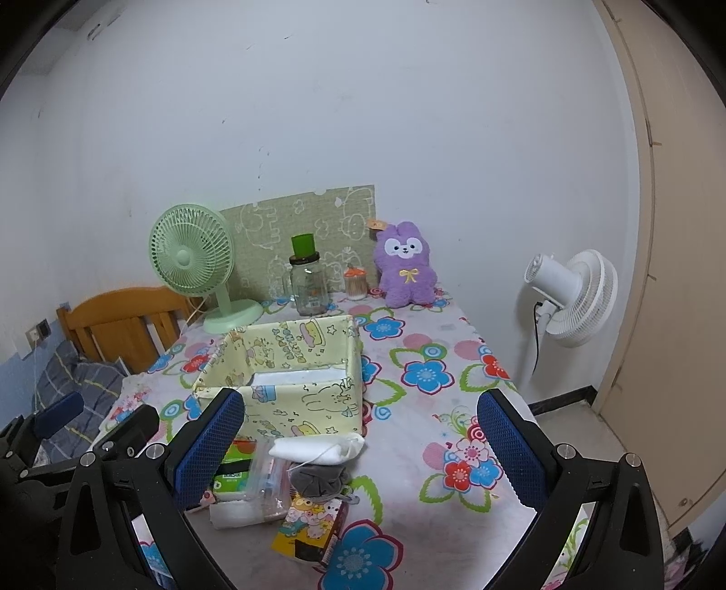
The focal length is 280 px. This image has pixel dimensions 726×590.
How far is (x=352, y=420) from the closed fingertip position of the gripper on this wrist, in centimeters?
19.3

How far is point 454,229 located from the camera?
2.388 ft

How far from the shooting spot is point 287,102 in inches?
22.33

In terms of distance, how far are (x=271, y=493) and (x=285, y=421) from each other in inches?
3.53

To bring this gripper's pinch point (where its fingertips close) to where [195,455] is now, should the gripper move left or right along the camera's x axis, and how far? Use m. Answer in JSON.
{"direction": "left", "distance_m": 0.052}

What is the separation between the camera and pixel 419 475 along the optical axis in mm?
261

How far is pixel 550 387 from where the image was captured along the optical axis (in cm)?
101.0

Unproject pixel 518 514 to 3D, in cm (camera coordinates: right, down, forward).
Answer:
(15.7, 20.3, 18.9)

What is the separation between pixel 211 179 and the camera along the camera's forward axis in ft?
2.113

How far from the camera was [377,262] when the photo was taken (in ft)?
2.258

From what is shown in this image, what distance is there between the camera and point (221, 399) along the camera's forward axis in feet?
0.315

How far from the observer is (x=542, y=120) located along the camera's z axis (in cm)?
57.5

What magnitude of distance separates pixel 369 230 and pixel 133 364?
1069 mm

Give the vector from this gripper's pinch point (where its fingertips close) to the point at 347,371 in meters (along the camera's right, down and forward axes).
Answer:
(-0.015, 0.028, 0.165)

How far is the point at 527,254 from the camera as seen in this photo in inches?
29.76

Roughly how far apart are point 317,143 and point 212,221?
34.0 centimetres

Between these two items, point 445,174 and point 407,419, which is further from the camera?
point 445,174

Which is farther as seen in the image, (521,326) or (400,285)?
(521,326)

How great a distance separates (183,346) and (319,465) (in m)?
0.534

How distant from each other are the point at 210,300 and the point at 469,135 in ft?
2.993

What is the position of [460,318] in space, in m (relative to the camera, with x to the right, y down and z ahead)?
(0.212, 0.016, 0.571)

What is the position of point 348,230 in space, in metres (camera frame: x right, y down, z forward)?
(-0.034, -0.214, 0.727)

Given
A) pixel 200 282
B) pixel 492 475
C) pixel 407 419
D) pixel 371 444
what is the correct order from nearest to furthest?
pixel 492 475, pixel 371 444, pixel 407 419, pixel 200 282

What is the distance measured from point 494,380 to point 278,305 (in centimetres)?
58.2

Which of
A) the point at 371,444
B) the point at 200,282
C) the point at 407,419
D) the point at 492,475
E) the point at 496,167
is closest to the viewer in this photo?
the point at 492,475

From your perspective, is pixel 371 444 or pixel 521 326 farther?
pixel 521 326

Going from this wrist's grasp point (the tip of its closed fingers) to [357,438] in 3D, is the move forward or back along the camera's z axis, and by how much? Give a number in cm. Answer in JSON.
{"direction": "forward", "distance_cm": 15.1}
